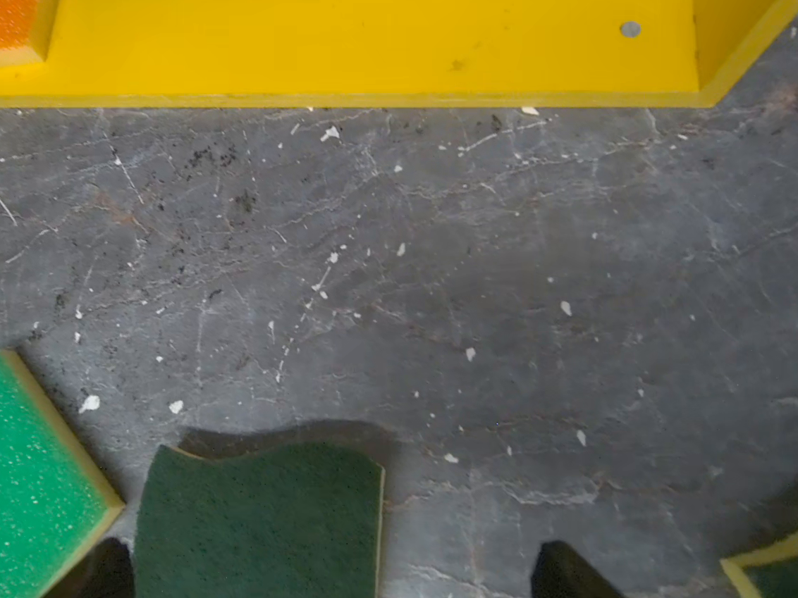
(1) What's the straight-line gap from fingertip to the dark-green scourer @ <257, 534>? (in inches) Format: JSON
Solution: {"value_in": 5.2}
